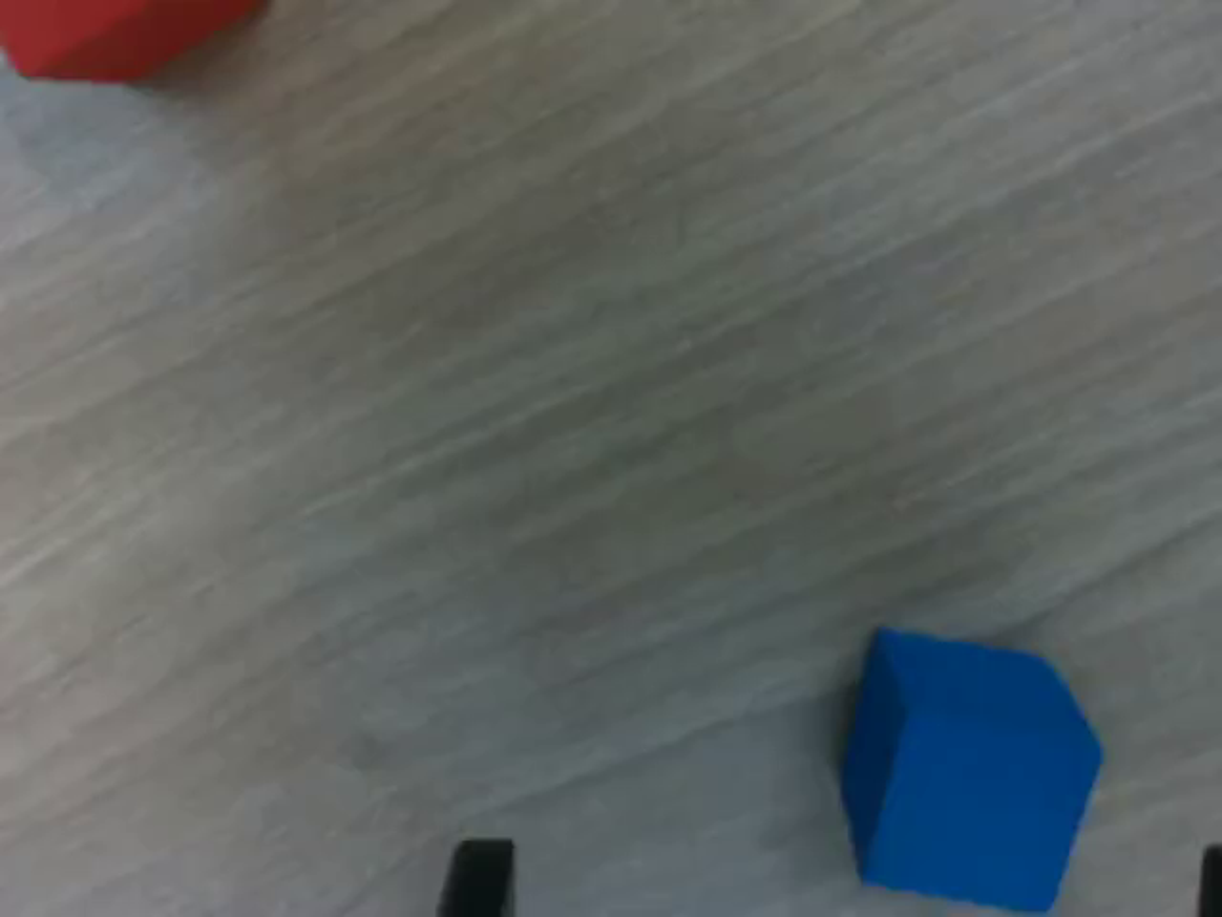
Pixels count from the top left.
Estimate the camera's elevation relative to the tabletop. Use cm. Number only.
16.1
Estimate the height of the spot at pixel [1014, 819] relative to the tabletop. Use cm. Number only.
2.5
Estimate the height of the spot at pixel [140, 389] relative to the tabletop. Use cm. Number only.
0.0
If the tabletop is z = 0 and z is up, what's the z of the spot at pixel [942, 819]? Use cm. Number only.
2.5
